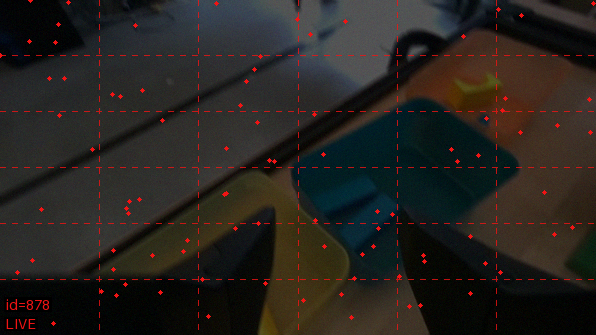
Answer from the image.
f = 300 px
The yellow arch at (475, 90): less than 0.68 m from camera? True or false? True
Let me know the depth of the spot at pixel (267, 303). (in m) 0.266
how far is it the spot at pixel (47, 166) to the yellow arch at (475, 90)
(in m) 1.820
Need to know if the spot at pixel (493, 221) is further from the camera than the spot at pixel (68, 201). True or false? False
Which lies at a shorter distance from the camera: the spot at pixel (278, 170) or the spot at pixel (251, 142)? spot at pixel (278, 170)
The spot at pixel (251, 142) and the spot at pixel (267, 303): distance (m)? 1.300
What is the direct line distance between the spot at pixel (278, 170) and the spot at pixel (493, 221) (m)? 0.235
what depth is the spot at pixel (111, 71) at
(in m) 1.945
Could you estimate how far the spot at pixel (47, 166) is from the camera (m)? 1.460
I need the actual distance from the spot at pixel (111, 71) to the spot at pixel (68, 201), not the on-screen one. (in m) 1.018
